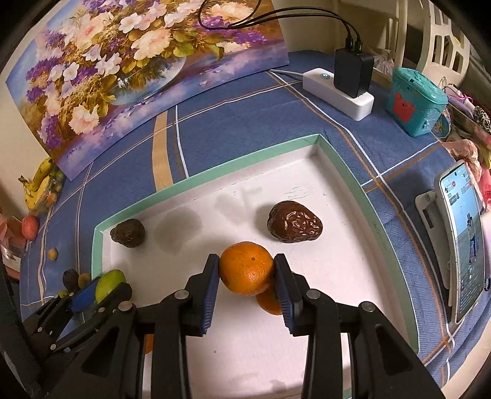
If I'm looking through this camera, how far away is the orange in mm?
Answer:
It's roughly 105 millimetres from the lens.
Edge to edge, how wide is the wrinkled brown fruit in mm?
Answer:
It's about 45 millimetres across.
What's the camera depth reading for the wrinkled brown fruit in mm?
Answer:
Approximately 140 millimetres.
